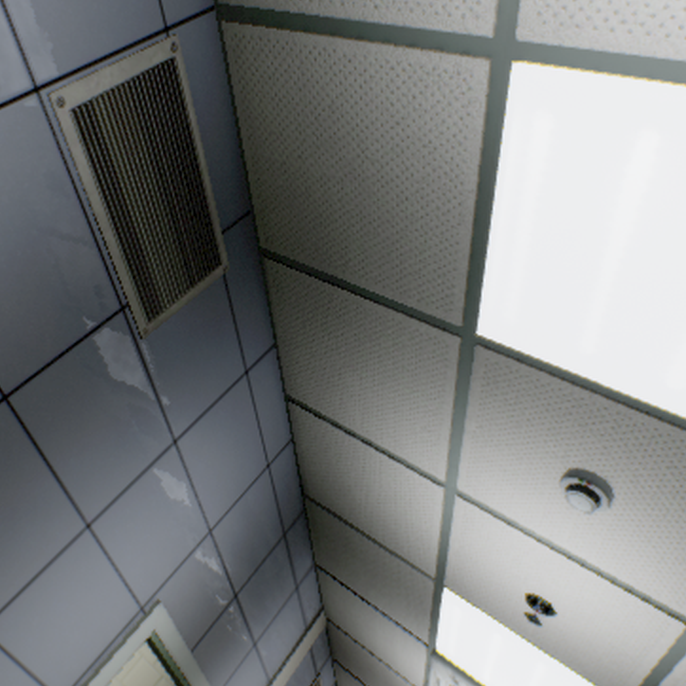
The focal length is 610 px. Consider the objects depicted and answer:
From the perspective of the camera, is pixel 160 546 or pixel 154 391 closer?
pixel 154 391

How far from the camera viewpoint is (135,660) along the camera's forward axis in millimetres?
5087

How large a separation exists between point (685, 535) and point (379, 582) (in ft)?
7.77

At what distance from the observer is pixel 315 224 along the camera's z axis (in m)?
2.30

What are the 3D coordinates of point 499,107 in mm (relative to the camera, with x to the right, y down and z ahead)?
(404, -626, 1602)

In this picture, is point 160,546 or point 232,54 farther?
point 160,546

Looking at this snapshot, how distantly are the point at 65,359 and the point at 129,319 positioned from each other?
0.28 metres

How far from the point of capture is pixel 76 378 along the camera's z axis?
2.06 metres

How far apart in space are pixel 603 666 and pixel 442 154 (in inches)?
103

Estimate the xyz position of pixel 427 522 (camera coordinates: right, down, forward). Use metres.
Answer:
(0.41, 0.91, 3.27)

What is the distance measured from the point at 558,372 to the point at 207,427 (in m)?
1.58

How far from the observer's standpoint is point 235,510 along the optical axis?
135 inches

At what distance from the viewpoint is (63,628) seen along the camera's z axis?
101 inches

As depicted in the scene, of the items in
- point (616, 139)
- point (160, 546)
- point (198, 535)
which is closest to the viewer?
point (616, 139)

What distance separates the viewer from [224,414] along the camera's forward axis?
295 cm

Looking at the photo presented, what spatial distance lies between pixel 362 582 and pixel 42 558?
8.55 ft

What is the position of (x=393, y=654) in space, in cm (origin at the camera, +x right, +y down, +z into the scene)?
(35, 239, 498)

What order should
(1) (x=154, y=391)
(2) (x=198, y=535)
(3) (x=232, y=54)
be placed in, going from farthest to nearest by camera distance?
(2) (x=198, y=535) → (1) (x=154, y=391) → (3) (x=232, y=54)

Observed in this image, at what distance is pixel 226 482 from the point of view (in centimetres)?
322

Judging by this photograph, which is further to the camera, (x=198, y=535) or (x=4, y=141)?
(x=198, y=535)

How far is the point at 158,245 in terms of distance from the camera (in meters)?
2.11

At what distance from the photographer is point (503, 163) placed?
1691 mm

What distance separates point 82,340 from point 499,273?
4.59 ft
